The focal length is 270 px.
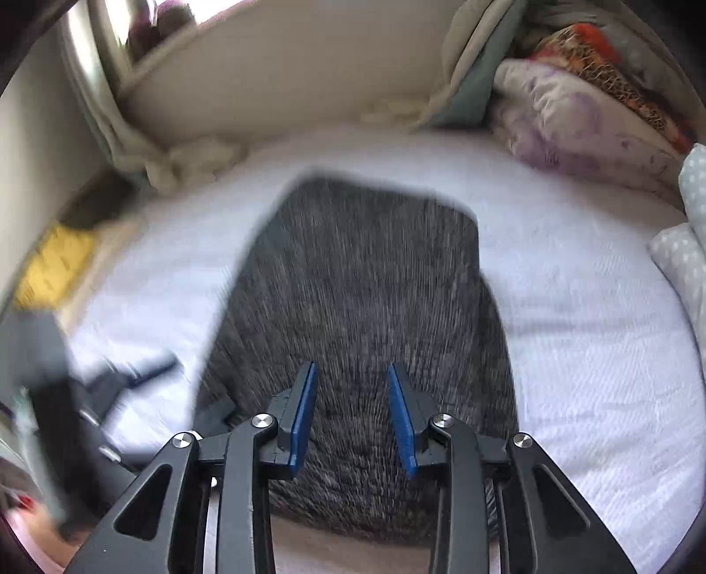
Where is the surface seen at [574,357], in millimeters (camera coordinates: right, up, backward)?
(215, -53, -190)

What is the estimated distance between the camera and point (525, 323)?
0.746 feet

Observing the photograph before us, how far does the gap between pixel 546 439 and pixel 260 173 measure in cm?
76.0

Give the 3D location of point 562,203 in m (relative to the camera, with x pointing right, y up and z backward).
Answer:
(0.340, 0.156, -0.313)

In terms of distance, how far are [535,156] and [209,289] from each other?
609 millimetres

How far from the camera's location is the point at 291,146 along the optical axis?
27.96 inches

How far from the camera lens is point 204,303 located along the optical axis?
37.7cm

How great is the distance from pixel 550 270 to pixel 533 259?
25mm

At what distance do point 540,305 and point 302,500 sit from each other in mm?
278

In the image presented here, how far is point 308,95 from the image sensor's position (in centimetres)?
60.3

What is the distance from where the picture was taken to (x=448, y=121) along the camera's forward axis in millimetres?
494

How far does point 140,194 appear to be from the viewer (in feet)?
2.772

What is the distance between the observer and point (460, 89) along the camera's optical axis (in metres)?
0.467

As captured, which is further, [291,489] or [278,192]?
[278,192]

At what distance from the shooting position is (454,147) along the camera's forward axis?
486 millimetres

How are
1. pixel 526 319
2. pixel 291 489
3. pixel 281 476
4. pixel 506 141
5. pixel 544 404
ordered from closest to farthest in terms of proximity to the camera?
1. pixel 281 476
2. pixel 291 489
3. pixel 544 404
4. pixel 526 319
5. pixel 506 141

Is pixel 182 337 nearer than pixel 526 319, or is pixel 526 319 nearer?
pixel 526 319

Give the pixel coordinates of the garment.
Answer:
[361, 287]
